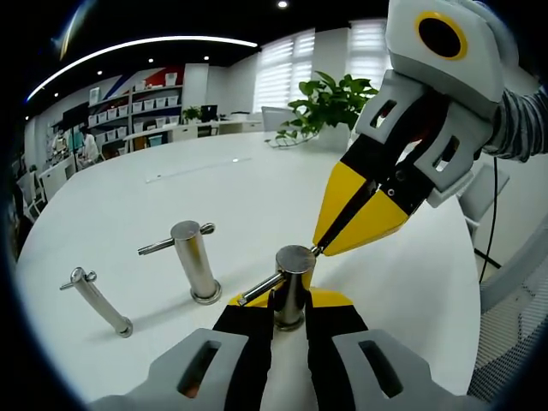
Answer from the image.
Input: The thin cotter pin seen at <261, 289> is how far from the camera? Write numbers in words.
Output: Seventy-three millimetres
Input: The point at <195, 115> is further than the point at <261, 265> by how much? Write numbers in words.
Output: Two thousand three hundred seventy millimetres
Input: Range to the point at <170, 276>? Write numbers in words.
Output: One hundred thirty-two millimetres
Input: Which of these is closer to the viewer: the point at <357, 181> or the point at <337, 64>?
Output: The point at <357, 181>
Input: Does the point at <425, 210> lie beyond 600 millimetres of the camera? Return a boolean.
Output: False
Input: depth of the point at <284, 111>
Write numbers in words.
Output: One thousand two hundred forty-four millimetres
Input: Please give distance of the point at <170, 276> from the point at <425, 210>. Write numbers in words.
Output: Four hundred thirty-six millimetres
